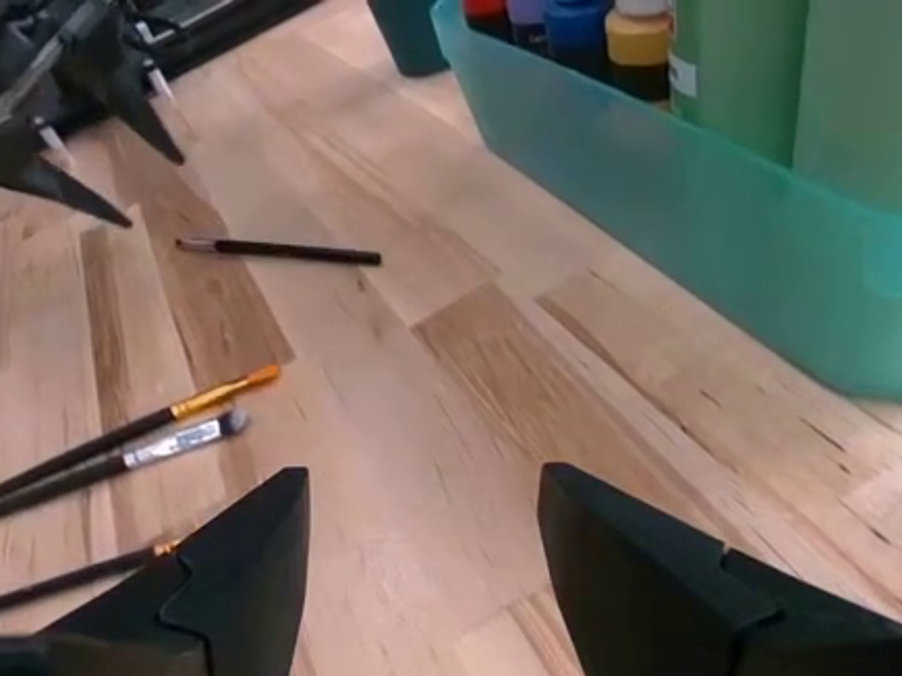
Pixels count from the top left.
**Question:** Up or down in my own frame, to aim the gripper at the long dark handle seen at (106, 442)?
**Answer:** down

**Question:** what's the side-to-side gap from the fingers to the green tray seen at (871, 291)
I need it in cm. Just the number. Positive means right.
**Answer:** 10.3

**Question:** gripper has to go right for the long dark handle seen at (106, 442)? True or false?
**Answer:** False.

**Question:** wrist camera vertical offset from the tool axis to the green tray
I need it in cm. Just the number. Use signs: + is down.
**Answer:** -2.0

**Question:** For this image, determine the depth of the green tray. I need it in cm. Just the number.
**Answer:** 15.1

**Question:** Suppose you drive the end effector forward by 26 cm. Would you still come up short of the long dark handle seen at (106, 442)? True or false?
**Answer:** False.

